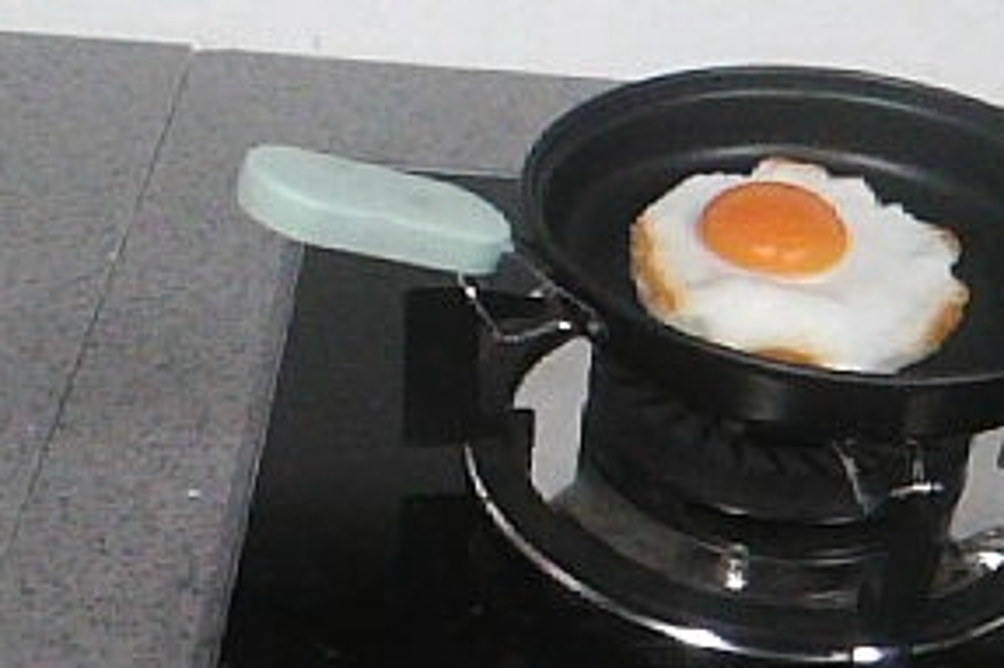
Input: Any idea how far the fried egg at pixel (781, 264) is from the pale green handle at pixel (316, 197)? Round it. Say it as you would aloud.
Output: Thirteen centimetres.
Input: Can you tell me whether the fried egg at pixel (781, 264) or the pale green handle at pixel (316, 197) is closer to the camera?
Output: The pale green handle.
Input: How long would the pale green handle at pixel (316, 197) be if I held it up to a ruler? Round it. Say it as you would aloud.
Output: Six centimetres.
